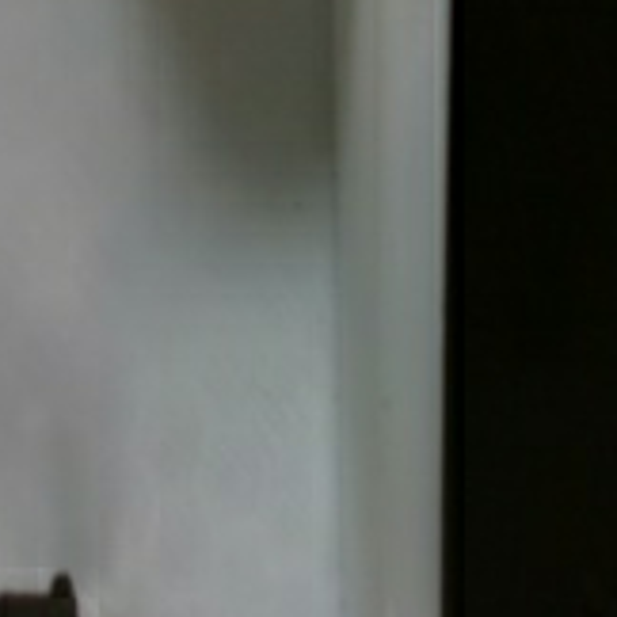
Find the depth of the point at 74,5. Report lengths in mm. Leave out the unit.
79
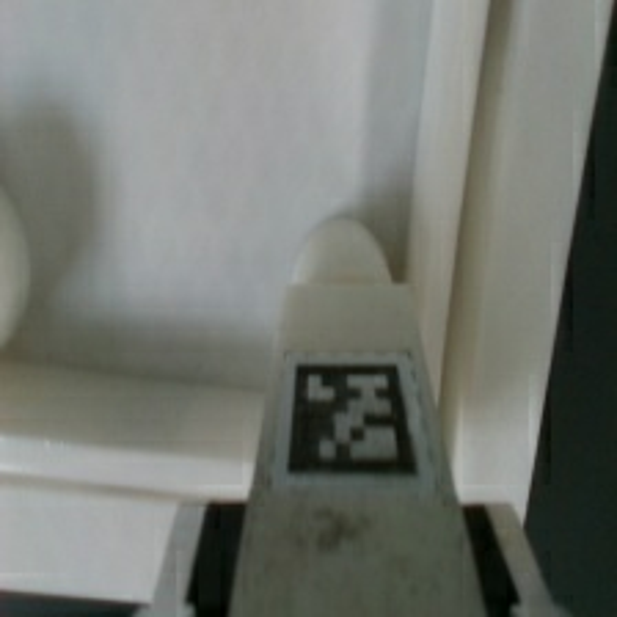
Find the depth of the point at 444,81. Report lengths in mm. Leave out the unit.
109
